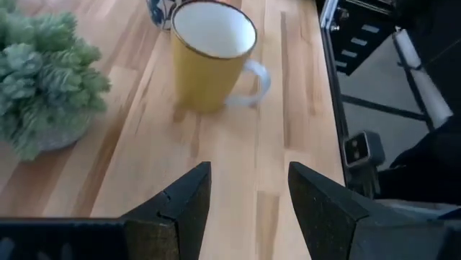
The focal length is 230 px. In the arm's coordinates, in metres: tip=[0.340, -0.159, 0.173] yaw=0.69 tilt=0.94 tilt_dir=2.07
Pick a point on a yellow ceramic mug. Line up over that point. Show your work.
Yellow ceramic mug: at (209, 53)
Where the gripper would land: (200, 234)
Error right in the image ≈ -0.019 m, after correcting for the viewing angle (in raw pixels, the point is right of the landing spot)
Error up in the image ≈ 0.148 m
Image right, in the arm's axes = (cos(yaw), sin(yaw)) = (cos(0.69), sin(0.69)) = (0.771, 0.637)
Image up, in the arm's axes = (-sin(yaw), cos(yaw)) = (-0.637, 0.771)
Move = error right · image right + error up · image up = -0.019 · (0.771, 0.637) + 0.148 · (-0.637, 0.771) = (-0.109, 0.102) m
New position = tip + move = (0.340, -0.159) + (-0.109, 0.102) = (0.231, -0.057) m
Length of the move = √((-0.109)² + 0.102²) = 0.149 m
Already lined up (within 0.02 m)? 0.149 ≥ 0.02, so no
